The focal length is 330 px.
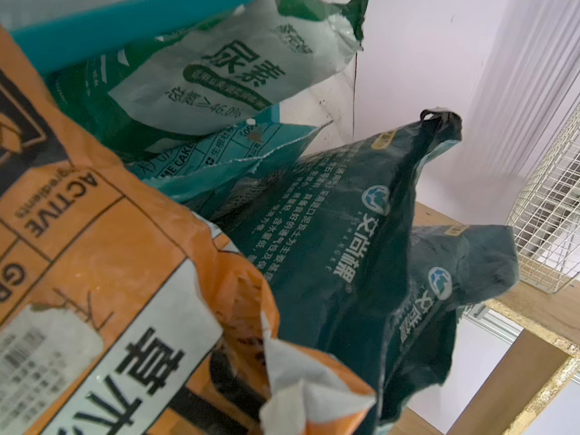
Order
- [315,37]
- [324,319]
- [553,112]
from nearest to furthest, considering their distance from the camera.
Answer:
1. [324,319]
2. [315,37]
3. [553,112]

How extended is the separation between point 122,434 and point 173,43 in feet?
0.454

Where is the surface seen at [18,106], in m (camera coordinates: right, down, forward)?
(-0.068, -0.026, 0.088)

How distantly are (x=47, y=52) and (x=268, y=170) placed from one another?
0.381ft

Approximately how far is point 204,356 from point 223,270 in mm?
23

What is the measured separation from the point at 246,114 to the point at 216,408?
0.173 meters

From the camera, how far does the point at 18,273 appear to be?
0.087 metres

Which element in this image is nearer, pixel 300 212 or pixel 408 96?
pixel 300 212

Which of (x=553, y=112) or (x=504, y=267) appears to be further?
(x=553, y=112)

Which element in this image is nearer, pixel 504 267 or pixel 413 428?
pixel 504 267

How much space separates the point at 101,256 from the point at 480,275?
19.9 cm

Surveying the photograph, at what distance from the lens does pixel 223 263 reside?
0.102 meters

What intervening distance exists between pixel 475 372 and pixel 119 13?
90.8 centimetres

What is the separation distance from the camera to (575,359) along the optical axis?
332 millimetres

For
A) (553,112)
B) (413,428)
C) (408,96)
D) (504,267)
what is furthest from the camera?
(413,428)

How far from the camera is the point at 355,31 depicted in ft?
0.573

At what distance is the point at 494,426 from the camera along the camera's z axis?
0.424 m

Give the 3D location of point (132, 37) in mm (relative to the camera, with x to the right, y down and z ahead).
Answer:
(-74, -79, 166)

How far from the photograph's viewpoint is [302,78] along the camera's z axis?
188mm

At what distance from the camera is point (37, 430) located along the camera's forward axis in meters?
0.088

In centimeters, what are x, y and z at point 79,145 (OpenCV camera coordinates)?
(-5.6, -1.8, 9.3)

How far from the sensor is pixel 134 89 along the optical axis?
17.3 centimetres

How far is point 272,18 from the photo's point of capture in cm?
13.4
